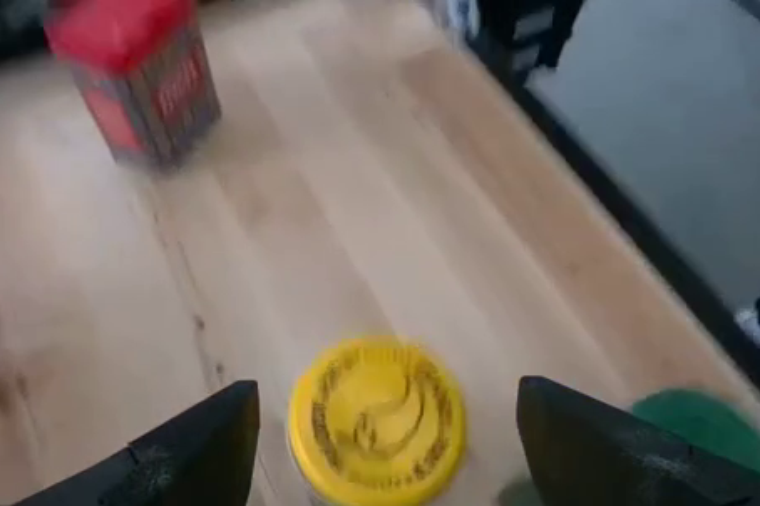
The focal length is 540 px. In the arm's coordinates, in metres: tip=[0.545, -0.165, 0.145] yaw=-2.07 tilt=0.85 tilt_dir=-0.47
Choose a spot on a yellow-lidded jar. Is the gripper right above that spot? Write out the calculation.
Yellow-lidded jar: pixel (377, 421)
Spot straight below the gripper: (385, 456)
Error right in the picture ≈ -0.002 m
Error up in the picture ≈ 0.010 m
Picture right, in the arm's axes = (cos(yaw), sin(yaw)) = (cos(-2.07), sin(-2.07)) = (-0.479, -0.878)
Picture up, in the arm's axes = (-sin(yaw), cos(yaw)) = (0.878, -0.479)
Move = error right × picture right + error up × picture up = -0.002 × (-0.479, -0.878) + 0.010 × (0.878, -0.479) = (0.010, -0.003) m
Goal = tip + move = (0.545, -0.165) + (0.010, -0.003) = (0.555, -0.168) m
Length of the move = √(0.010² + (-0.003)²) = 0.010 m
Lined up (within 0.02 m)? 0.010 < 0.02, so yes
